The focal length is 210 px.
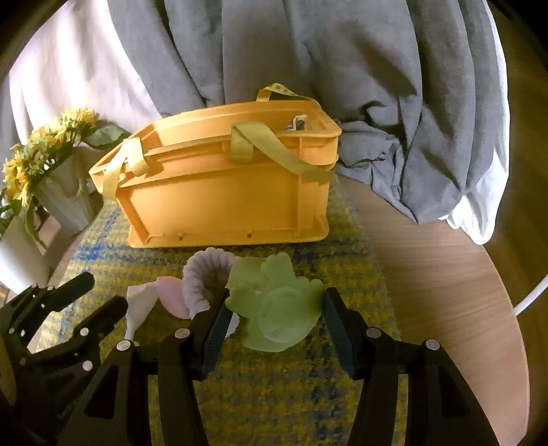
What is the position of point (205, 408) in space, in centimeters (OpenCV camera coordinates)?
(-6.3, 15.1, 13.1)

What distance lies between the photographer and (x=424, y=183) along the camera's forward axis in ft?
0.871

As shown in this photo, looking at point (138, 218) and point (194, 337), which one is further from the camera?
point (138, 218)

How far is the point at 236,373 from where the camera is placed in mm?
158

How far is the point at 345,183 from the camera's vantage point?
1.208ft

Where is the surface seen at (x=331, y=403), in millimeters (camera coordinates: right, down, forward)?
(46, 142, 133)

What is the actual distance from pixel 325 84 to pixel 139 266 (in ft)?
1.388

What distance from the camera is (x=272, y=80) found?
0.273 m

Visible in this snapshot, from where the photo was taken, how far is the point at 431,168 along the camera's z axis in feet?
0.821

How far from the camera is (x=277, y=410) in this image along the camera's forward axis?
0.435 feet

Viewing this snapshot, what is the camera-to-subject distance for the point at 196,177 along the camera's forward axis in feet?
0.652

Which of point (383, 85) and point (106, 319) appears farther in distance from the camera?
point (383, 85)

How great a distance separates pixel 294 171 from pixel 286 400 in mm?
200

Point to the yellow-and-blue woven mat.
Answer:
[274, 395]

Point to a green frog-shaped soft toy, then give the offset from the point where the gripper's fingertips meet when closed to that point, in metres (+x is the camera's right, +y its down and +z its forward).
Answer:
(274, 309), offset (-0.002, 0.001, -0.024)

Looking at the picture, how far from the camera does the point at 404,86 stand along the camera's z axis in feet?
0.702

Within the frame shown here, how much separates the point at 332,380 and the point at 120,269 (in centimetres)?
30.0

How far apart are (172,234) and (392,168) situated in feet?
1.269

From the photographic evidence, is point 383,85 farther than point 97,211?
No
